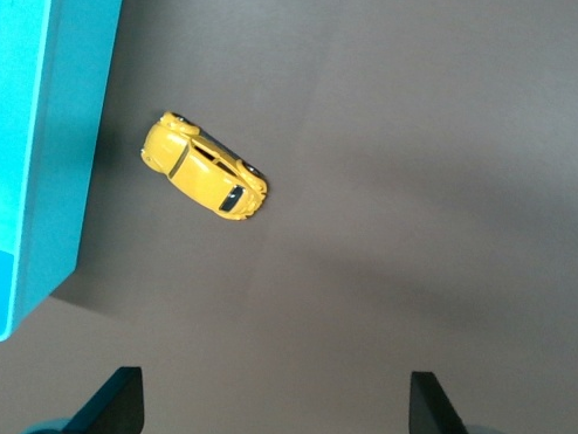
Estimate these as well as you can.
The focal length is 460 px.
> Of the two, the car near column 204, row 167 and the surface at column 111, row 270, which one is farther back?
The more distant is the surface at column 111, row 270.
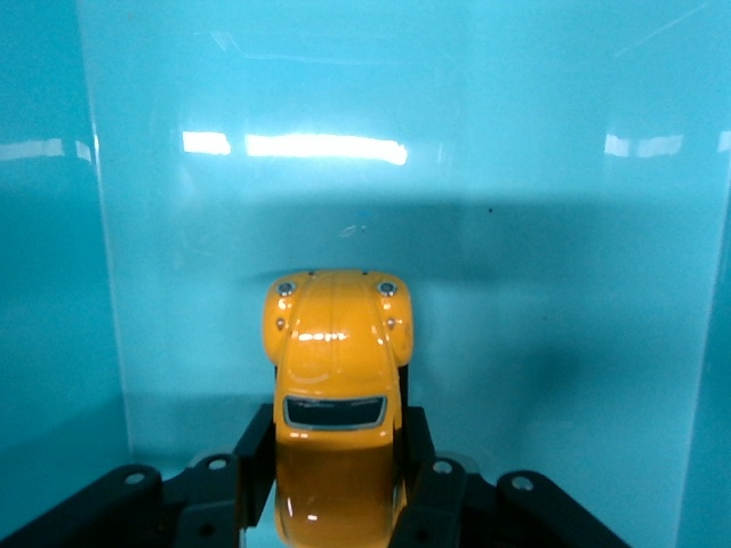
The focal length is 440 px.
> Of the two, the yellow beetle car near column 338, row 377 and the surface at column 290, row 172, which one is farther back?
The more distant is the surface at column 290, row 172.
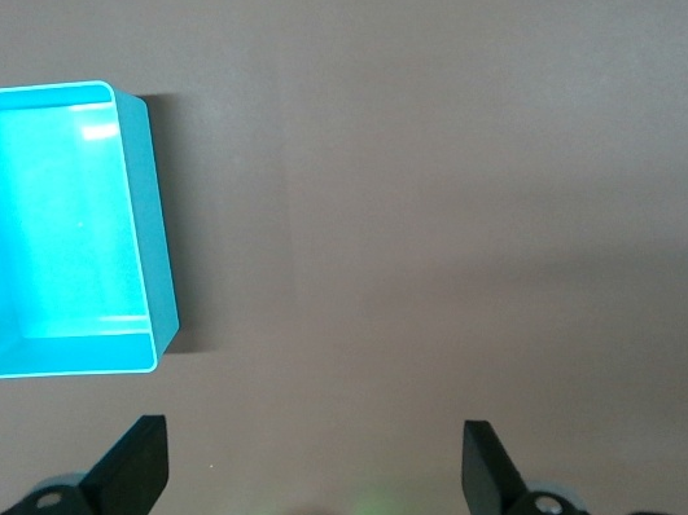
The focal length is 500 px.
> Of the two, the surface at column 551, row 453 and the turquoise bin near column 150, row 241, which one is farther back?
The more distant is the surface at column 551, row 453.
